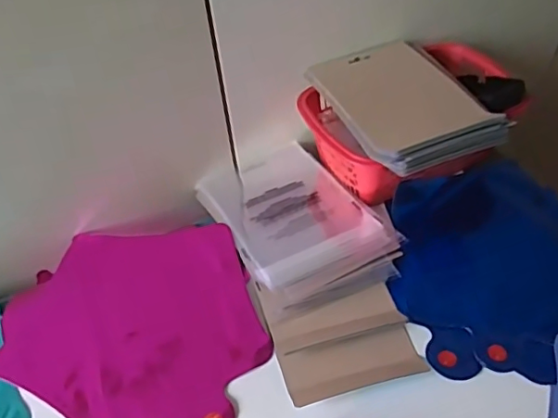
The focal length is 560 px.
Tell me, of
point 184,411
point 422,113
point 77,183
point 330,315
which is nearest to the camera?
point 184,411

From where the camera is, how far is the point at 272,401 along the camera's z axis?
43.5 cm

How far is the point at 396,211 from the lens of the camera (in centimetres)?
56.3

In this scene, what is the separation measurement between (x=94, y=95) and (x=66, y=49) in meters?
0.060

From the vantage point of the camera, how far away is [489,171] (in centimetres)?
63.3

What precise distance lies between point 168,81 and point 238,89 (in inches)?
3.54

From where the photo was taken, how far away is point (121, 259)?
0.565 meters

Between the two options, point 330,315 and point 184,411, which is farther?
point 330,315

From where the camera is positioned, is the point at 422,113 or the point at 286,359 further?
the point at 422,113

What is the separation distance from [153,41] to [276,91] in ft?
0.543

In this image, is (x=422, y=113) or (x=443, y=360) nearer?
(x=443, y=360)

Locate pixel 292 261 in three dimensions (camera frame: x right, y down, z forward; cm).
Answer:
(1.2, 5.1, 51.6)

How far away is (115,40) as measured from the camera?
2.436 feet

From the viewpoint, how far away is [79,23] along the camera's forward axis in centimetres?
73.3

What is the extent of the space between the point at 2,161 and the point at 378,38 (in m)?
0.492

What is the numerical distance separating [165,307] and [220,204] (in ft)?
0.451

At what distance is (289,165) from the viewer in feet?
2.131

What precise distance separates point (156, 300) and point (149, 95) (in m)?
0.323

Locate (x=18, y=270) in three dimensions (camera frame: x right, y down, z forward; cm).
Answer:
(-28.1, 6.9, 60.7)

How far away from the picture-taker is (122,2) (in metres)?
0.735

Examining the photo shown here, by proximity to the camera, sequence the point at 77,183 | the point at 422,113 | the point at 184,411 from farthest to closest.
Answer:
1. the point at 77,183
2. the point at 422,113
3. the point at 184,411

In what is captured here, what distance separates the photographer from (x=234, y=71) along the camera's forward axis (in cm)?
76.6

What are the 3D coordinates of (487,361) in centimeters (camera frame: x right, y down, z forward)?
(17.4, 12.9, 44.8)
